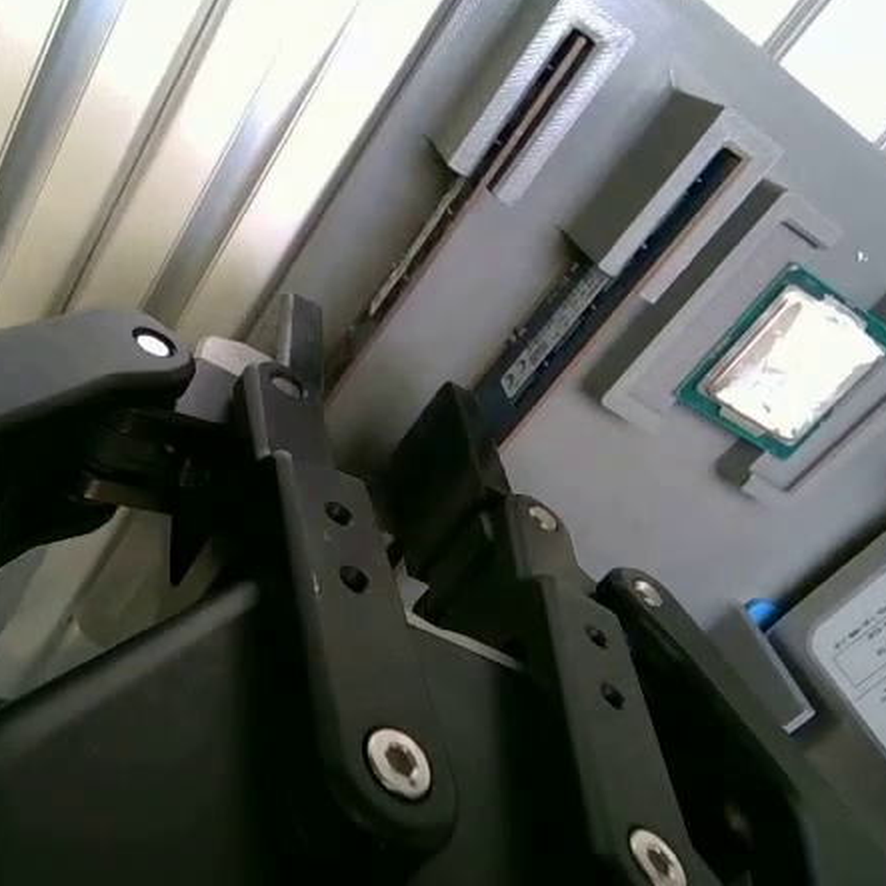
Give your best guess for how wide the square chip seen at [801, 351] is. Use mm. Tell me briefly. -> Edge to edge, the square chip seen at [801, 351] spans 36 mm.
